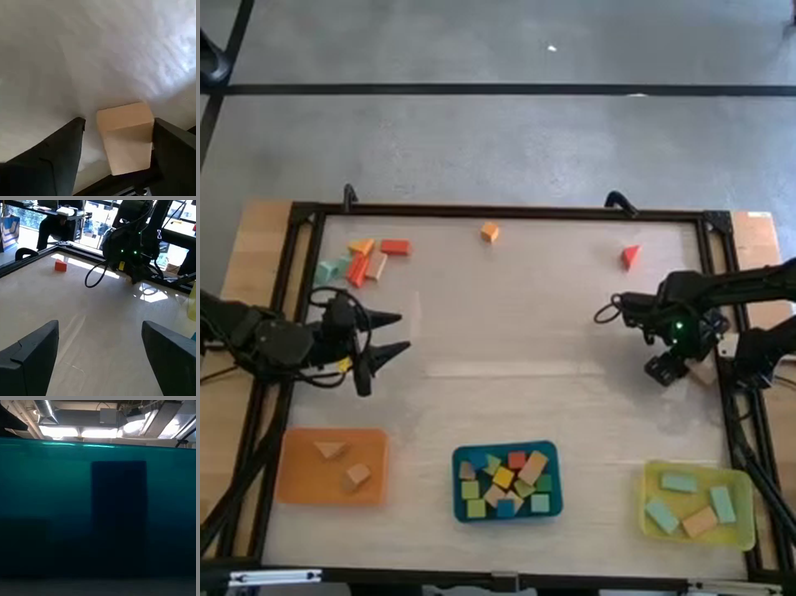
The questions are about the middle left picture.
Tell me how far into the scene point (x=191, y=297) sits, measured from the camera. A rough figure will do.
61 cm
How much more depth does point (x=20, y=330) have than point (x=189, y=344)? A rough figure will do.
28 cm
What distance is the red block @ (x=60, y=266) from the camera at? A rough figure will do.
61 cm
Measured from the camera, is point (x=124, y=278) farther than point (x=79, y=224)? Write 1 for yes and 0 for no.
0
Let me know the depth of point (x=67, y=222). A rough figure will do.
229 cm
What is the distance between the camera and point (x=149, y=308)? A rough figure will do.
55 cm
